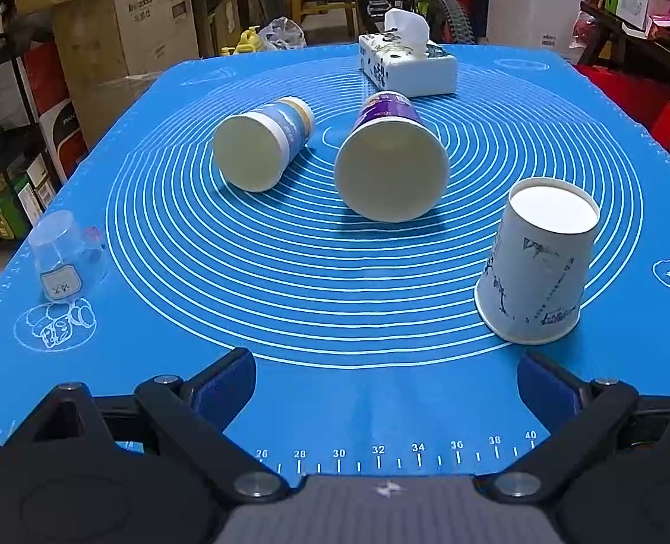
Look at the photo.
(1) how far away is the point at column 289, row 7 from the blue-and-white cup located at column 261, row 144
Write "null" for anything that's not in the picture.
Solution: Around 1924 millimetres
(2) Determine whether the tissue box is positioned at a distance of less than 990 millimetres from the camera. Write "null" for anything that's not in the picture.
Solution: Yes
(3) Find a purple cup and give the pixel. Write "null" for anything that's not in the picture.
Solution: column 392, row 161
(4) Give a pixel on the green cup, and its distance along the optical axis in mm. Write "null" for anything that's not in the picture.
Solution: null
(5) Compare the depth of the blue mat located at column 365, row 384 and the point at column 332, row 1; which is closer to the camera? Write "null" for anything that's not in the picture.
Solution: The blue mat located at column 365, row 384
